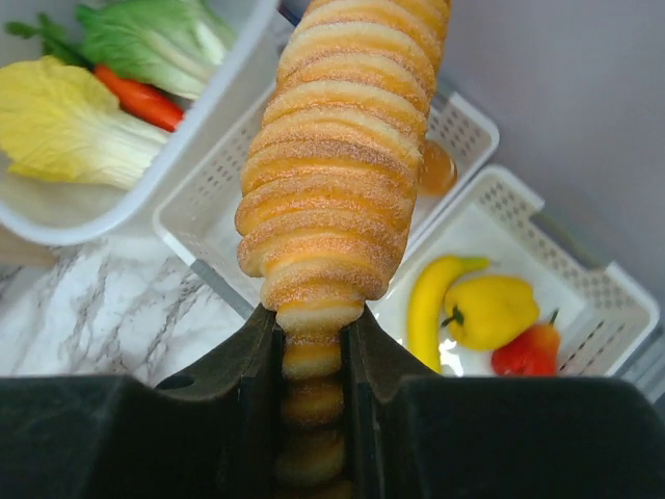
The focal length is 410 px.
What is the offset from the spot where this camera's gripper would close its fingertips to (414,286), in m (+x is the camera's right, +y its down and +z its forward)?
(0.094, 0.019, 0.305)

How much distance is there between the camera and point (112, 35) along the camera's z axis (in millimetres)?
420

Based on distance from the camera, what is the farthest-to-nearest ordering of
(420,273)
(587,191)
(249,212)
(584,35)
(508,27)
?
(420,273) → (587,191) → (508,27) → (584,35) → (249,212)

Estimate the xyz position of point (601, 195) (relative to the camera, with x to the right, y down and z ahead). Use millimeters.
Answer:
(241, -50, 365)

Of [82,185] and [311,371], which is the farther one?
[82,185]

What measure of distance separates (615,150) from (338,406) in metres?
0.33

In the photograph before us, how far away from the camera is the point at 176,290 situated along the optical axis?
473 millimetres

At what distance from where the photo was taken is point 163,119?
1.503 ft

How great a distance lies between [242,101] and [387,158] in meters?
0.32

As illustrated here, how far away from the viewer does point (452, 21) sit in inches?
13.51

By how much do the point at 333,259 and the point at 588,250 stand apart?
1.173 feet

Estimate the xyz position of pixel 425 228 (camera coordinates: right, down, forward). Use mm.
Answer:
(85, -22, 383)

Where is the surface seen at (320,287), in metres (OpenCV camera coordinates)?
(-0.004, 0.010, 0.116)

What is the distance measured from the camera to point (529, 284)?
1.339 ft

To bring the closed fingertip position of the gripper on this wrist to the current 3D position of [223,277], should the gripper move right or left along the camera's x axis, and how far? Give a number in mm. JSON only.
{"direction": "left", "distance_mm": 103}

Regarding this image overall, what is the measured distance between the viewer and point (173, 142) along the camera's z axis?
1.106 ft

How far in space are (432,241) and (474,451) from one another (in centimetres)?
42.3

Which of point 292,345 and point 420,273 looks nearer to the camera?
point 292,345

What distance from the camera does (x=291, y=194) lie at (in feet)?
0.41

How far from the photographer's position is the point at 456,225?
0.46 metres

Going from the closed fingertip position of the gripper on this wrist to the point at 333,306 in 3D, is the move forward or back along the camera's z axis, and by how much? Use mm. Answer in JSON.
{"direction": "back", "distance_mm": 35}

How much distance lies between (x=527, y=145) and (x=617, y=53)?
0.14 m

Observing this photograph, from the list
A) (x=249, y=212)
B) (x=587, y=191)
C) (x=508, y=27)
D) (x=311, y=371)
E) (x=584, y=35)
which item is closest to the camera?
(x=311, y=371)

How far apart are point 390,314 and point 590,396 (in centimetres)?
42.7

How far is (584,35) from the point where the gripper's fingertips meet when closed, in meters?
0.26

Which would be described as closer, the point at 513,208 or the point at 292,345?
the point at 292,345

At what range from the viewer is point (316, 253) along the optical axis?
0.385ft
